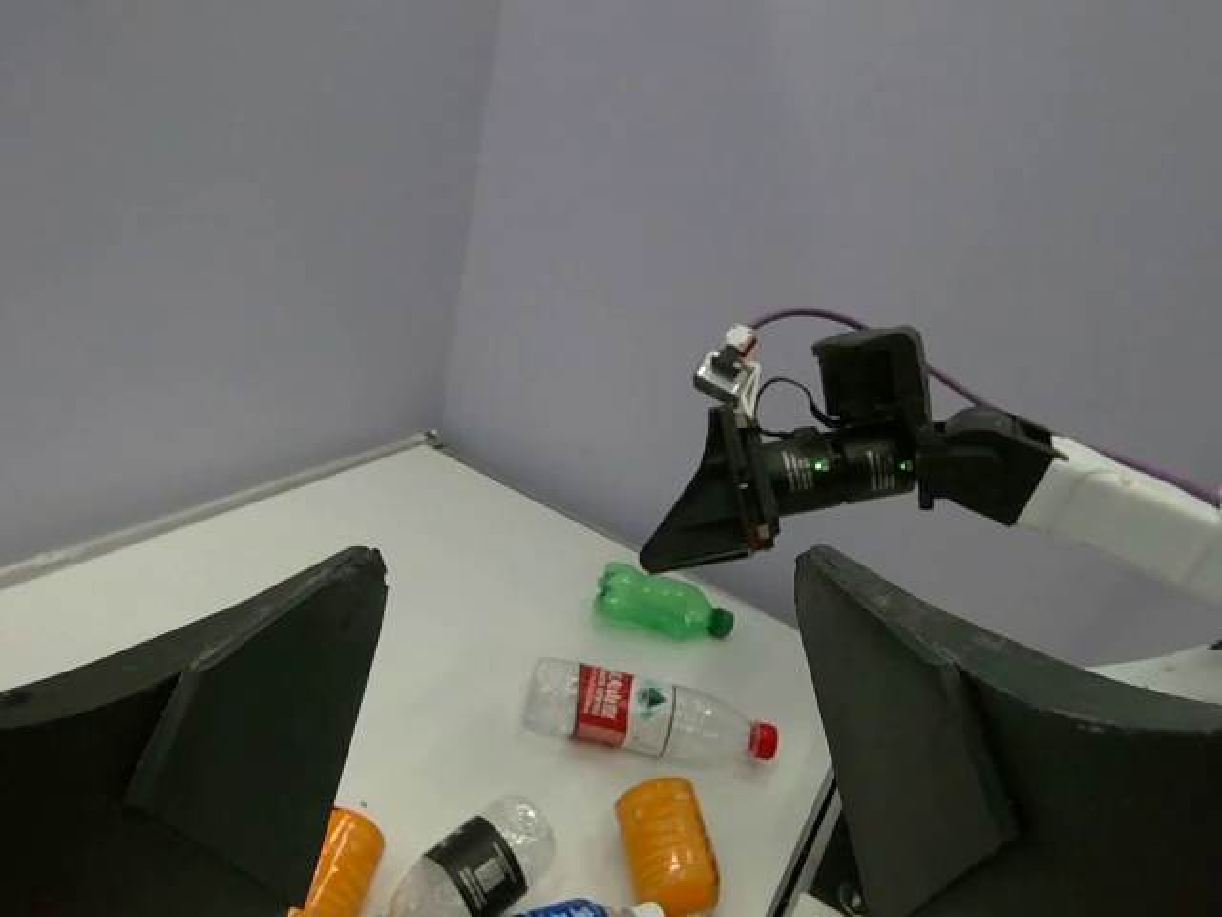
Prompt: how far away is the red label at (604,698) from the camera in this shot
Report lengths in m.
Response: About 0.643 metres.

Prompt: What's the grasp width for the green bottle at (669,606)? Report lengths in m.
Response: About 0.059 metres.

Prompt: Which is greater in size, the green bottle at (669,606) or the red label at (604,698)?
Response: The green bottle.

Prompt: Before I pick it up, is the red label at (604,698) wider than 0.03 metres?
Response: Yes.

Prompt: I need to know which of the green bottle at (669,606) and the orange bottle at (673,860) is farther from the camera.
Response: The green bottle.

